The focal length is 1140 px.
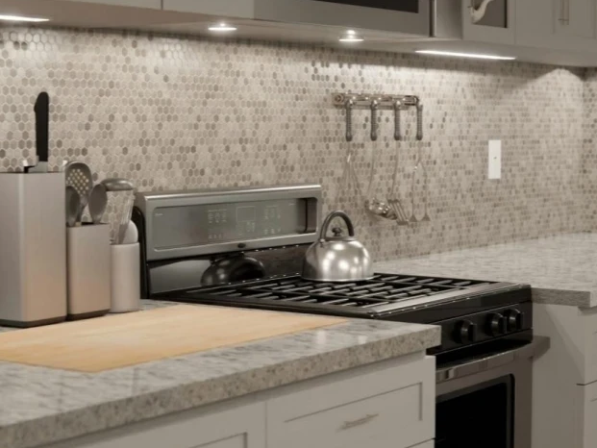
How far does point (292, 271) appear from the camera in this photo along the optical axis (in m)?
3.00

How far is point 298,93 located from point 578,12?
1077mm

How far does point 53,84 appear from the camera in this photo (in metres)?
2.44

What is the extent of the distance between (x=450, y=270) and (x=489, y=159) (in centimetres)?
83

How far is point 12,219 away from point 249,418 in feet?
2.13

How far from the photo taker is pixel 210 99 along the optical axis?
9.30ft

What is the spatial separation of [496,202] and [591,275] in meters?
0.90

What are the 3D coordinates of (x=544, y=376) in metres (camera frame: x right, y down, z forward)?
(0.64, 0.40, 2.94)

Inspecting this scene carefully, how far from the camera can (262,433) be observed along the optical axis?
1.87 meters

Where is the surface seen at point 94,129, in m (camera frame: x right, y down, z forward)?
(-0.45, -0.21, 2.54)

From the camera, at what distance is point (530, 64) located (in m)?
4.15

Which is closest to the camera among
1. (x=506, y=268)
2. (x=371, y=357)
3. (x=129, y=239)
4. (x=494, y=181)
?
(x=371, y=357)

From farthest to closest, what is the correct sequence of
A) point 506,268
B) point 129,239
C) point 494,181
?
point 494,181 > point 506,268 > point 129,239

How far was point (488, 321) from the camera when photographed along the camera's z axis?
2.69 metres

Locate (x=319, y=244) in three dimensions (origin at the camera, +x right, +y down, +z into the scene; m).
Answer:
(0.05, 0.05, 2.87)

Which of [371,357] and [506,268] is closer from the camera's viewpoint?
[371,357]

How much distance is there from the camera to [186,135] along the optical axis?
2.77m

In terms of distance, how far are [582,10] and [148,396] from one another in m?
2.50

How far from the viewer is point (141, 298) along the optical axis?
8.59ft

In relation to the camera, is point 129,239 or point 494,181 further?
point 494,181

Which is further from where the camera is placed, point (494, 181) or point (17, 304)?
point (494, 181)

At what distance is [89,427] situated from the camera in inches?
61.1

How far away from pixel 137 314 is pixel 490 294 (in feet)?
2.83
